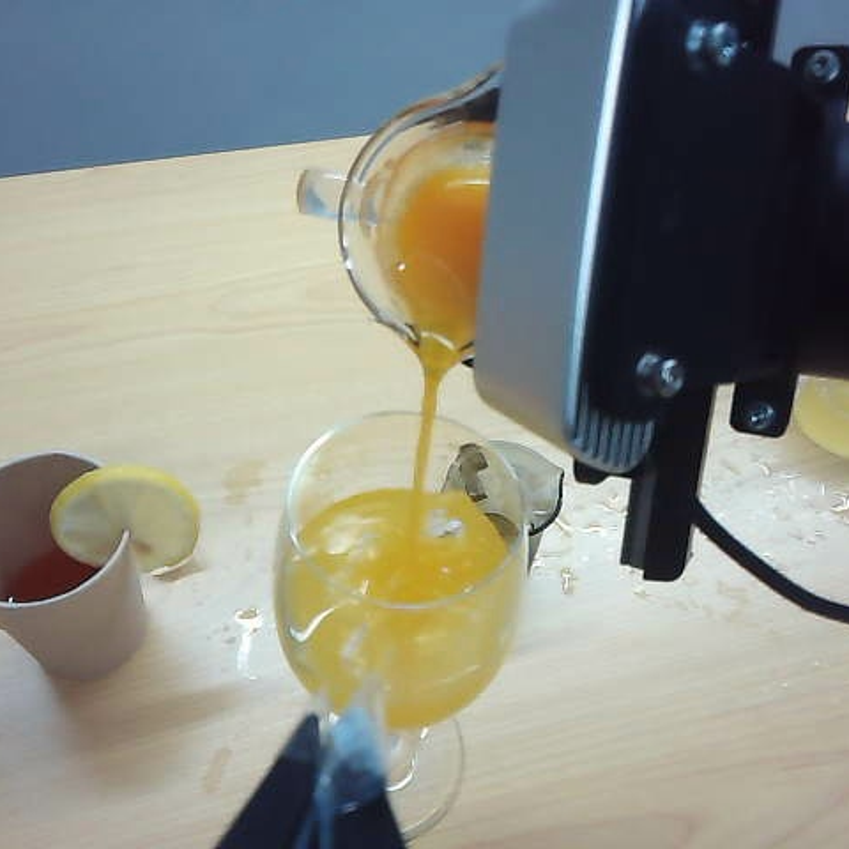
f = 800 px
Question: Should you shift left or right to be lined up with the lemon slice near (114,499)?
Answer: For the lemon slice near (114,499), it's left.

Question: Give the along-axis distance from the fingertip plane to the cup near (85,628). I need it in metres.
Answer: I'd say 0.189 m.

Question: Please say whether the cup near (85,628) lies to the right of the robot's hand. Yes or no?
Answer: no

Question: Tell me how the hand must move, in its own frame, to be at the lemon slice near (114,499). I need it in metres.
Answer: You'd move 0.110 m left, 0.103 m down and 0.203 m forward.

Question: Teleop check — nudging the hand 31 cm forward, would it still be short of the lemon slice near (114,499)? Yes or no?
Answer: no

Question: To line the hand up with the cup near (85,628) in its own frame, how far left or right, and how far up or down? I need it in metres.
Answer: The sideways and vertical offset from the gripper's axis to the cup near (85,628) is 0.127 m left and 0.159 m down.

